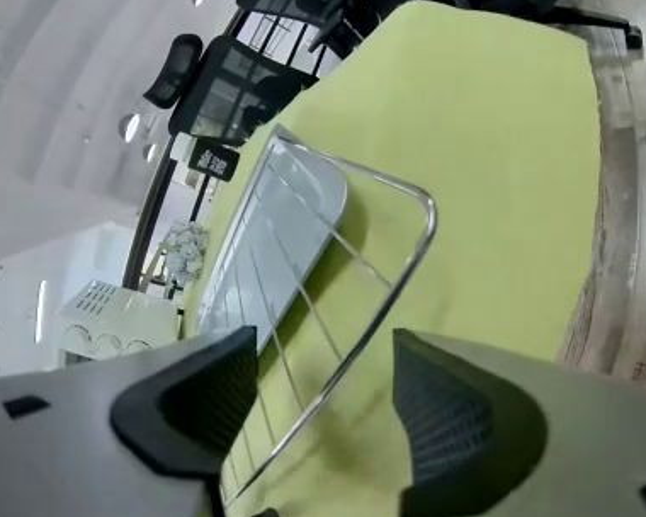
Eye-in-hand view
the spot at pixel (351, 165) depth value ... 5.9 inches
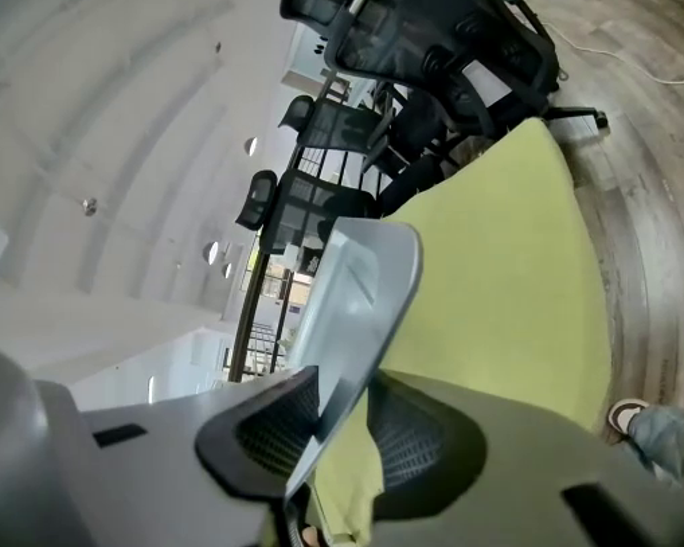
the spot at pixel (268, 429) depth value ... 2.6 inches
